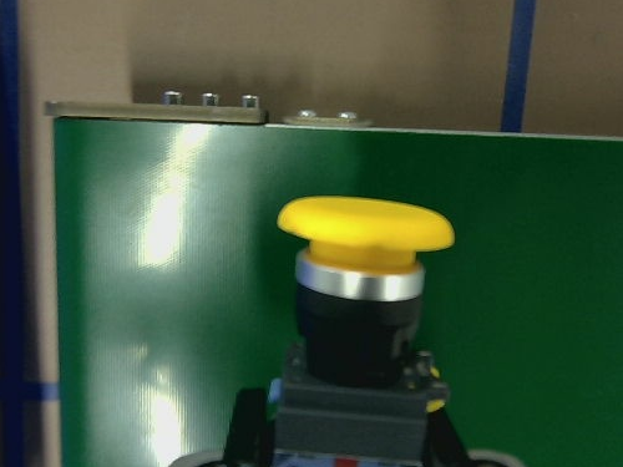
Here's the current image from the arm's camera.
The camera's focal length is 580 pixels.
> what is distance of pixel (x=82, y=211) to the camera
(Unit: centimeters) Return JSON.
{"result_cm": 21.1}
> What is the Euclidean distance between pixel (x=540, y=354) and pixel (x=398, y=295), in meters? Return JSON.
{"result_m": 0.127}
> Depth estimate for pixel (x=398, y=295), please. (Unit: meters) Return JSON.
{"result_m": 0.122}
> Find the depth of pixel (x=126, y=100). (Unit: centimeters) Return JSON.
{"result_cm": 27.1}
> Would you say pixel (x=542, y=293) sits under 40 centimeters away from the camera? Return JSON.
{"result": true}
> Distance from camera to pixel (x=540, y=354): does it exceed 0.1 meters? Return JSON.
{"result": true}
